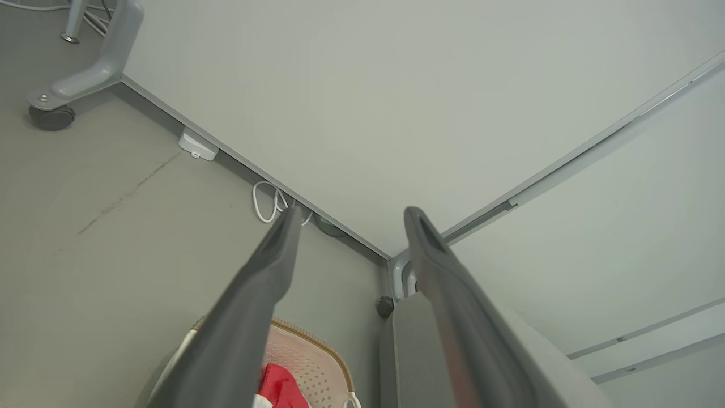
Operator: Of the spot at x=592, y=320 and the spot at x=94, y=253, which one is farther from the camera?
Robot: The spot at x=592, y=320
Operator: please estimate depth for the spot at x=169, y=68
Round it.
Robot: 61 centimetres
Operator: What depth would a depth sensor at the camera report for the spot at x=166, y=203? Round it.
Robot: 60 centimetres
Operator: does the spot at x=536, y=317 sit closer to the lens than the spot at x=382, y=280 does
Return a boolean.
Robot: False
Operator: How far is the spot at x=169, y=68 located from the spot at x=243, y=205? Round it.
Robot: 37 centimetres
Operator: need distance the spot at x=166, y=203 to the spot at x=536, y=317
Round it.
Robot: 144 centimetres
